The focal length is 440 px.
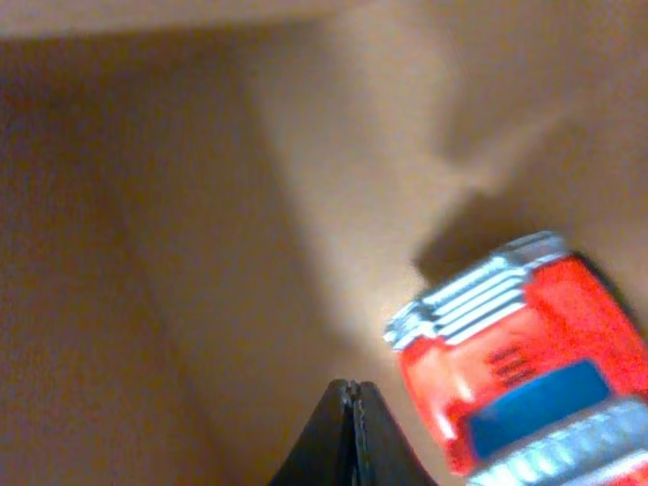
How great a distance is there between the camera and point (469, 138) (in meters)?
0.13

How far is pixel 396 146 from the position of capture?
137 millimetres

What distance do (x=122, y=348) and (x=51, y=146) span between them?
0.07 m

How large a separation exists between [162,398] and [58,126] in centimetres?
9.9

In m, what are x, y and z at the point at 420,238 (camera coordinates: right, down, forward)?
(0.032, -0.002, 0.144)

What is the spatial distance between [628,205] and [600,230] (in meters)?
0.01

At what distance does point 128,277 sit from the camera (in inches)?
6.29

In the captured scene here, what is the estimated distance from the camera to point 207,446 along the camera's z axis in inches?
6.91

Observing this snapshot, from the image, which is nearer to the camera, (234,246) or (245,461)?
(234,246)

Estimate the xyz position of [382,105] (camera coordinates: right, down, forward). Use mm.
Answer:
(18, -42, 134)

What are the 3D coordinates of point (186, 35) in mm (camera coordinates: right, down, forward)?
(-40, -61, 130)

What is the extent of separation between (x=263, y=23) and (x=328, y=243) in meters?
0.07

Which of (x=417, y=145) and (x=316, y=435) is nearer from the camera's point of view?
(x=316, y=435)

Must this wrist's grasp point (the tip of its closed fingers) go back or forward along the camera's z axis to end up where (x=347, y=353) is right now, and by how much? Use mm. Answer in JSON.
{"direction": "forward", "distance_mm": 66}

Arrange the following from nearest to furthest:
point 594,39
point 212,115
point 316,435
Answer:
1. point 316,435
2. point 594,39
3. point 212,115

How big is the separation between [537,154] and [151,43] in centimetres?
12.0

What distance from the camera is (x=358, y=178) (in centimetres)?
14.2

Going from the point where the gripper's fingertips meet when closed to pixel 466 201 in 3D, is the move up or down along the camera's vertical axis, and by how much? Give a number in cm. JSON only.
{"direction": "up", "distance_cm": 4.8}

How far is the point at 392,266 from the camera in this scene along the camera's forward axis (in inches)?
5.85

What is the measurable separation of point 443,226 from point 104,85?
0.388 ft

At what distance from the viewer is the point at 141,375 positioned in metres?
0.16

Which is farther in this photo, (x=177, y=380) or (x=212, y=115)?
(x=177, y=380)

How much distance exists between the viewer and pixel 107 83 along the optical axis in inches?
5.68

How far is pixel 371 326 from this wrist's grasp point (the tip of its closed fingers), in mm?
62

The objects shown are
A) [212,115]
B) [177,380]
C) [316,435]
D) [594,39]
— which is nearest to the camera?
[316,435]

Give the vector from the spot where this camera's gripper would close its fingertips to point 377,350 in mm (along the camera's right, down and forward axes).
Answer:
(13, 4, 63)

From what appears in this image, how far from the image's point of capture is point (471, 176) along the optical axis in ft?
0.45
